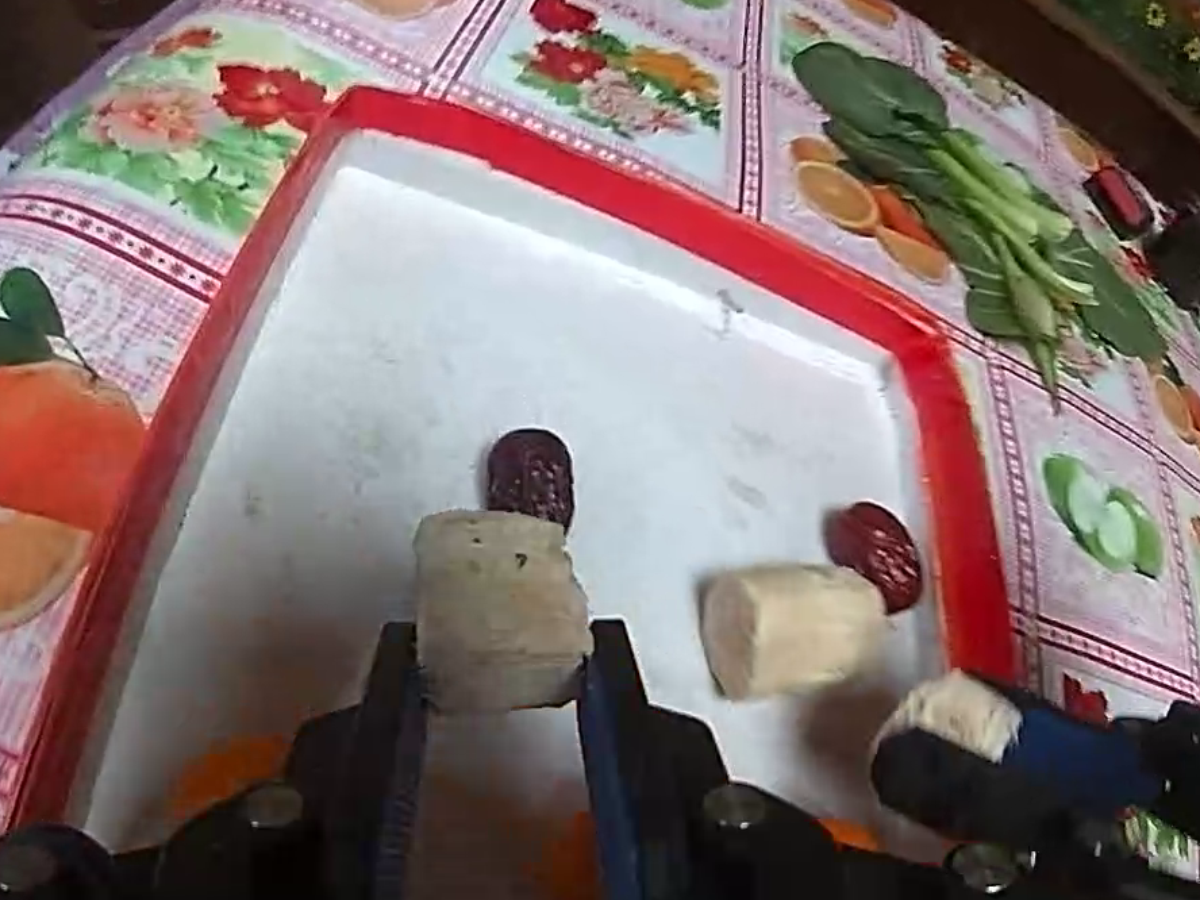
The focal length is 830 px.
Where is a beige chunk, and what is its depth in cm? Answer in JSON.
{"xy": [506, 625], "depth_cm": 10.9}
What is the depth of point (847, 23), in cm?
43.0
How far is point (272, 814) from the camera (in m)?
0.077
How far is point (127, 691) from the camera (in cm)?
14.1
